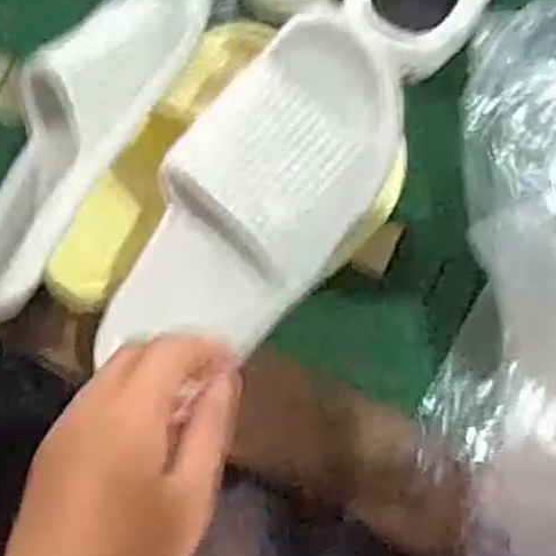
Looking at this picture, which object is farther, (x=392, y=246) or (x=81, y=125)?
(x=392, y=246)

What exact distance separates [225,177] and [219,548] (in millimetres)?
784

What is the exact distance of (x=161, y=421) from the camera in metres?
0.304

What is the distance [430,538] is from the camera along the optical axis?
0.577 meters

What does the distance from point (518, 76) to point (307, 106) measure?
16.3 cm

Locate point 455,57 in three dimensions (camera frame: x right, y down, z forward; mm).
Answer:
(127, -158, 585)

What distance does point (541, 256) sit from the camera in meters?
0.541

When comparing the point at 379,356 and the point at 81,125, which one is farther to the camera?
the point at 379,356

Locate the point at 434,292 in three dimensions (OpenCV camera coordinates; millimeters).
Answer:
(111, 10, 591)

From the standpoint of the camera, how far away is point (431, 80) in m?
0.592

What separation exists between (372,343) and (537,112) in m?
0.198

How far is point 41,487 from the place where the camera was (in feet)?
0.998

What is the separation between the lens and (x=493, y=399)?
562 millimetres

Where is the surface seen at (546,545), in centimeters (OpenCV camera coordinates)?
(16.3, 16.2, 51.0)

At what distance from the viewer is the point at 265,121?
49.0cm

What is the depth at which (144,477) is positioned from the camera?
11.36 inches

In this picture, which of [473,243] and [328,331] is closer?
[473,243]

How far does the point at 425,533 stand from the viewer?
57.8cm

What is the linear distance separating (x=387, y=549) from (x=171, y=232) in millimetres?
271

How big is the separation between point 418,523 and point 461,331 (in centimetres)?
13.8

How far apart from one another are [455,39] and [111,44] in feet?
0.794
